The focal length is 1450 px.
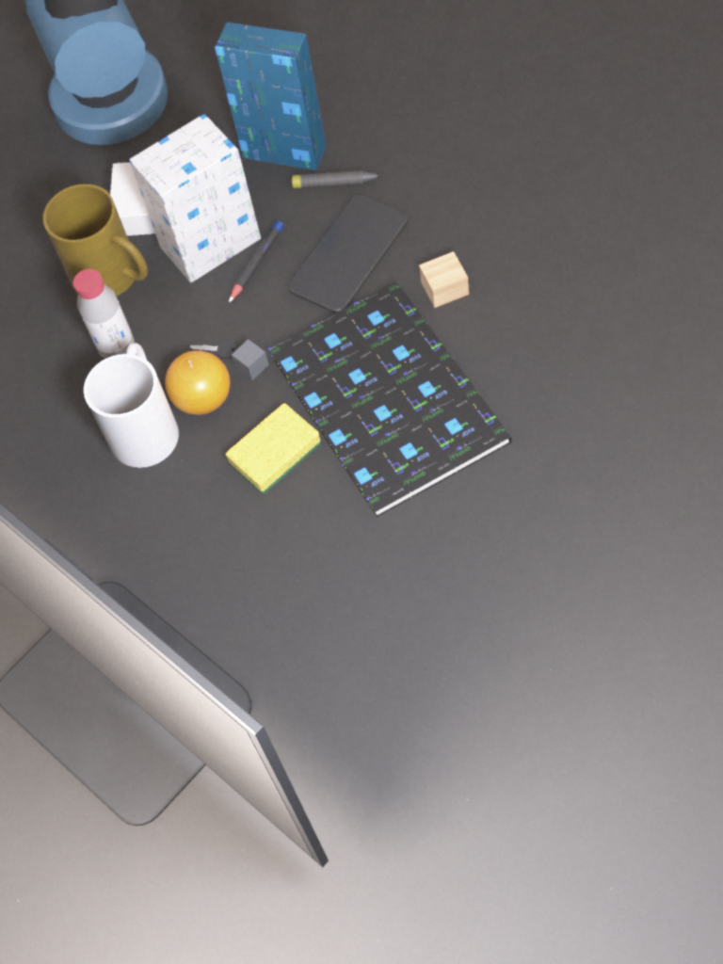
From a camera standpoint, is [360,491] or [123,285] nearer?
[360,491]

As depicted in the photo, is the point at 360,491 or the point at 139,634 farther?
the point at 360,491

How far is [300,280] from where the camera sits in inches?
64.68

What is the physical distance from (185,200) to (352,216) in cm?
21.4

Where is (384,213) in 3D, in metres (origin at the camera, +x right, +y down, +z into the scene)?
(0.027, -0.310, 1.676)

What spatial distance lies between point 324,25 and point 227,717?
1149mm

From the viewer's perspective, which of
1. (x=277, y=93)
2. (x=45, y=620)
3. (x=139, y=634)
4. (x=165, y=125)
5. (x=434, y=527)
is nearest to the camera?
(x=139, y=634)

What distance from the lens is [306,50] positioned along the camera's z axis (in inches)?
62.86

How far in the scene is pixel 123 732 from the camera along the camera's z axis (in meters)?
1.405

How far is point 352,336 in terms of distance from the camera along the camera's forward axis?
159.4 cm

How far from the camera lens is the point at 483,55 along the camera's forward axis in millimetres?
1788

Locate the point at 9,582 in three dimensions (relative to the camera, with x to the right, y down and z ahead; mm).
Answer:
(-318, 91, 1314)

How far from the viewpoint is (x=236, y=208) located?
1621 millimetres

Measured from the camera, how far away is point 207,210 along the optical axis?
1593 millimetres

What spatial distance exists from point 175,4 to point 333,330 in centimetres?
57.4

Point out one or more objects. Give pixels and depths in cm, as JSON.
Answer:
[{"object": "mug", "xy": [125, 393], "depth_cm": 155.7}, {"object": "monitor", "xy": [151, 677], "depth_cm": 108.8}]

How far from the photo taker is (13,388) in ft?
5.320

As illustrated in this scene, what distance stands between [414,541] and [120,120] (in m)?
0.661
